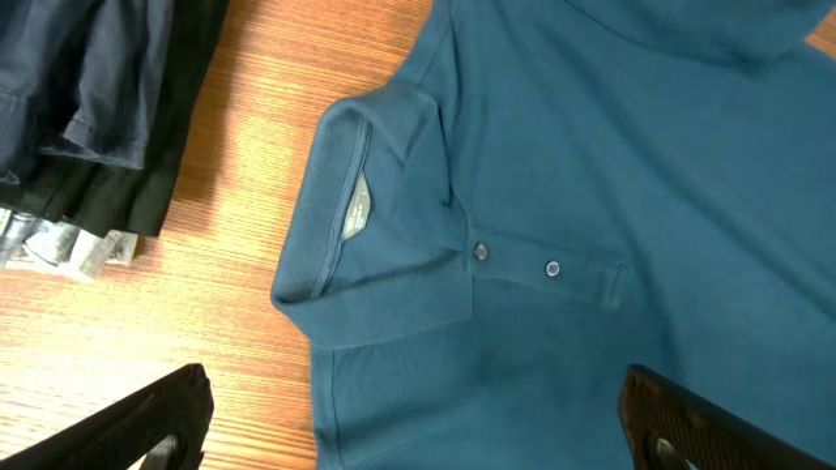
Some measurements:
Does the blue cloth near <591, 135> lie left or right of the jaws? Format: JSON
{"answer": "right"}

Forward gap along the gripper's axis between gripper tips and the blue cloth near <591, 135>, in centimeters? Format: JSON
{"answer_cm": 25.1}

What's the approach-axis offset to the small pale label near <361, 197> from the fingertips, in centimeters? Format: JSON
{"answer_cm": 20.5}

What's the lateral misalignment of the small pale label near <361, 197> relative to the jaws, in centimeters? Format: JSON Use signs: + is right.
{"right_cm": -4.0}

